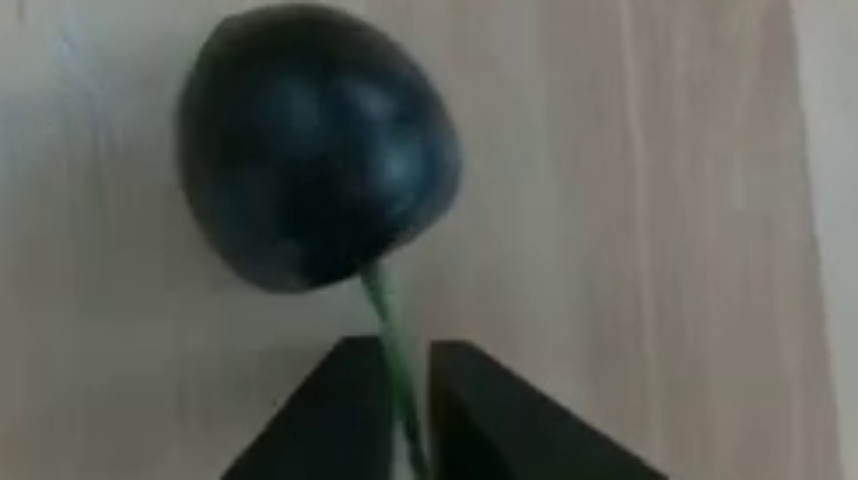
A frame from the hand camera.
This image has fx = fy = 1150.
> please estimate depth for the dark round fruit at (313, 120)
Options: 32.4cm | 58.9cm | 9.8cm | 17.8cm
9.8cm
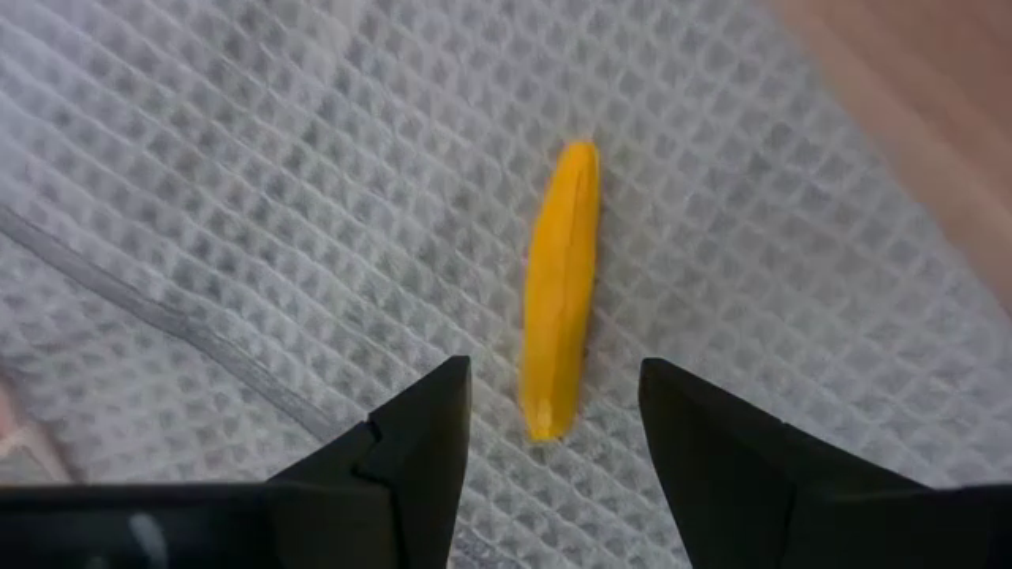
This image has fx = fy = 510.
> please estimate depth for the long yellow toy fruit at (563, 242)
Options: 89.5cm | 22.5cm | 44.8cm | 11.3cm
11.3cm
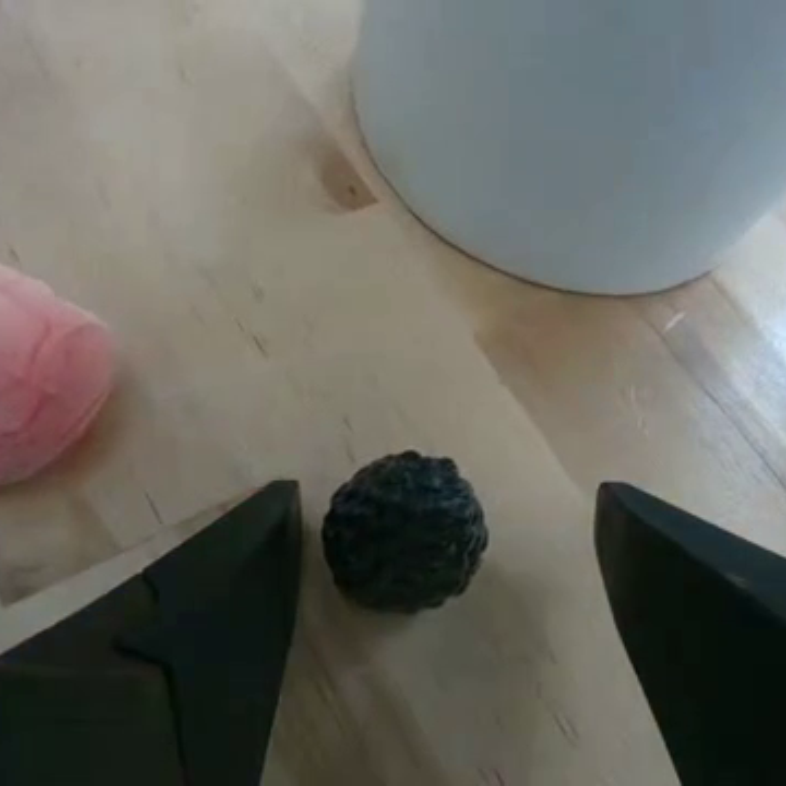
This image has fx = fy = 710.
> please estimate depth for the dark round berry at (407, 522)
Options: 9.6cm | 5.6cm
9.6cm
